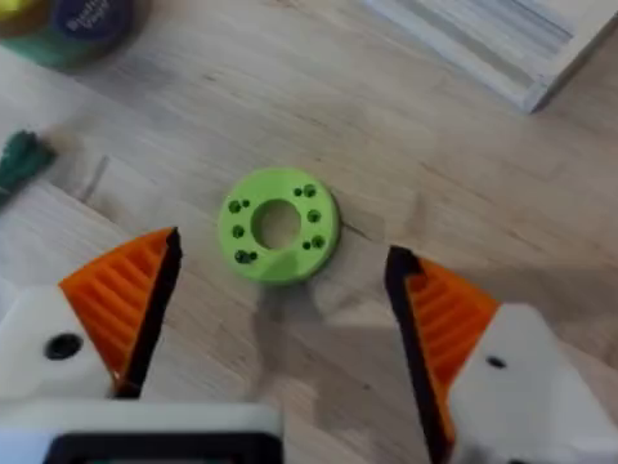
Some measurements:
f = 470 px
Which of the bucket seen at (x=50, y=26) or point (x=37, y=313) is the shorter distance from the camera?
point (x=37, y=313)

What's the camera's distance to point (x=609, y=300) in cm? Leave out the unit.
32.2

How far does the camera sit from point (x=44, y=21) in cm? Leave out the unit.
33.4

